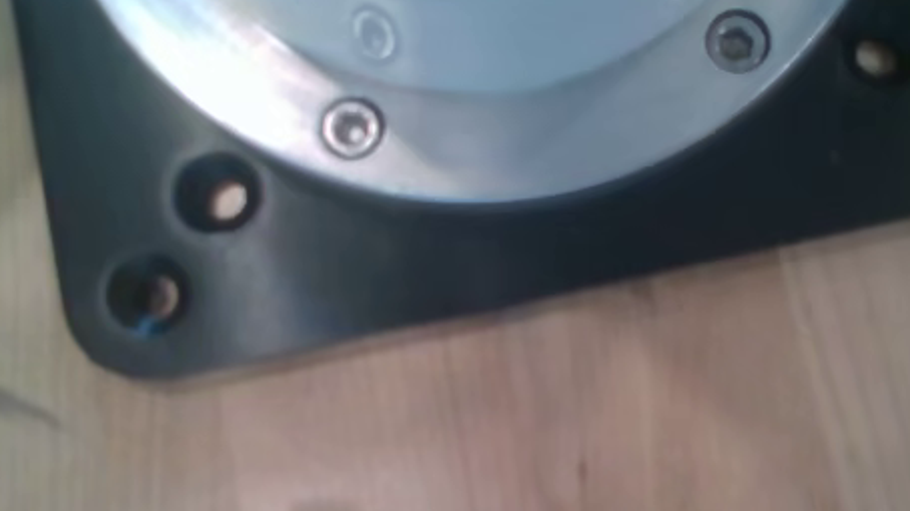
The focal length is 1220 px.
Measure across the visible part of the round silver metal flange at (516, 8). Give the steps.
Physical size ≈ 9.8 cm
Opposite edges: (103, 8), (840, 8)
Size in the image = 840 − 103 = 737 px
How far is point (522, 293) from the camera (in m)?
0.171
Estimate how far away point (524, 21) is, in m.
0.116
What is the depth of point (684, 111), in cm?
15.9
